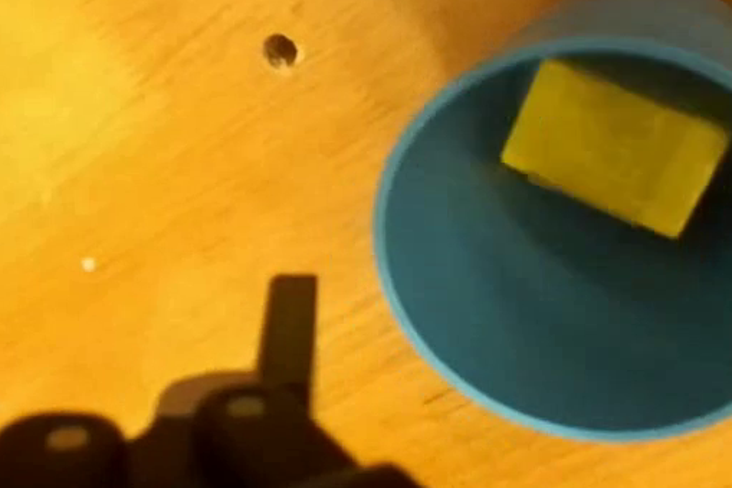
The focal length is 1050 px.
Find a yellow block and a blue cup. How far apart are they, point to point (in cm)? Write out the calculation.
Yellow block: at (617, 147), depth ≈ 19.4 cm
Blue cup: at (587, 353), depth ≈ 20.1 cm
Offset in the image plane ≈ 3.9 cm
Depth offset = 20.1 - 19.4 = 0.7 cm
Total distance = √(offset in the image plane² + depth offset²) = √(3.9² + 0.7²) = 4.0 cm
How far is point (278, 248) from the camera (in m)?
0.315
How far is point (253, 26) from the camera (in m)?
0.285
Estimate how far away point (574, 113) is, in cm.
19.4
